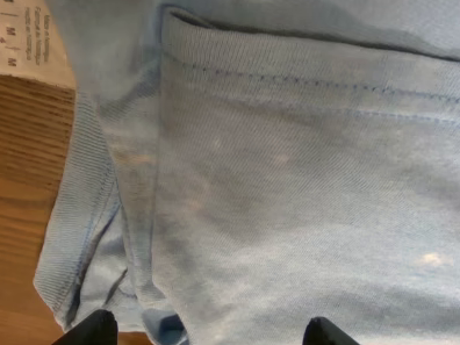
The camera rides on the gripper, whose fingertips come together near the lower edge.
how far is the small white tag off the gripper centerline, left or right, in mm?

Left: 50 mm

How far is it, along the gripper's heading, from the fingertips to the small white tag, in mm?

~40 mm

